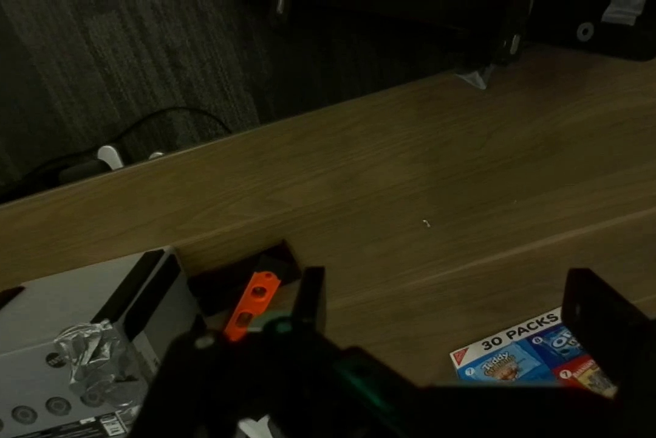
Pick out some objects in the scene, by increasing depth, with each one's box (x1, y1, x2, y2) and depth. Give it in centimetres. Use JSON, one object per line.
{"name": "crumpled clear plastic wrap", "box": [54, 320, 147, 409], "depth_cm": 44.2}
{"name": "orange level tool", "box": [224, 271, 281, 342], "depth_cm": 63.6}

